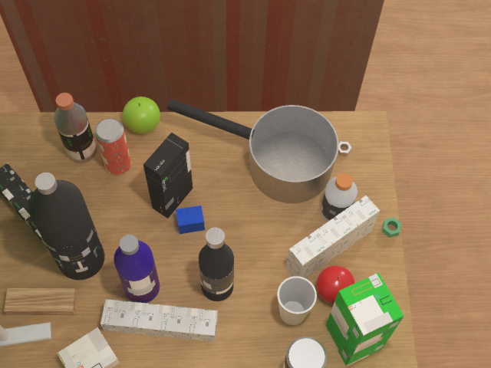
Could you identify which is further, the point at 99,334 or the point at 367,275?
the point at 367,275

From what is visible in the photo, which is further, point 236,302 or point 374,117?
point 374,117

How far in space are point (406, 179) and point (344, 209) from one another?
85.0cm

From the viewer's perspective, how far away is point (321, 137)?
4.953 feet

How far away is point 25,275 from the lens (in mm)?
1396

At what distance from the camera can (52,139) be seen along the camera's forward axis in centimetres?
153.2

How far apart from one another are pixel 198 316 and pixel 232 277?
3.63 inches

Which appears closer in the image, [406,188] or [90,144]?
[90,144]

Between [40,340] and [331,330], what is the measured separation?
51.5 cm

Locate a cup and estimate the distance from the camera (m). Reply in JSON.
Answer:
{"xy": [295, 299], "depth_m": 1.371}

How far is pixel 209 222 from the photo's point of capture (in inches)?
57.19

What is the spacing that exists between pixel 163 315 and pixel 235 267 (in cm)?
17.0

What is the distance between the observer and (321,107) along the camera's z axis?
202.1 centimetres

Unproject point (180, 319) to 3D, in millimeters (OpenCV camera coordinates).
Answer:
(-114, 238, 1320)

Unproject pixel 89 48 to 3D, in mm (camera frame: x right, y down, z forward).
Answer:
(-369, -320, 1780)

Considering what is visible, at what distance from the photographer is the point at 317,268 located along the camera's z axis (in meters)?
1.401

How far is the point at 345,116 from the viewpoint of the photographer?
1571 mm

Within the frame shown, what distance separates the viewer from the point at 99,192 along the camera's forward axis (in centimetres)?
147.8
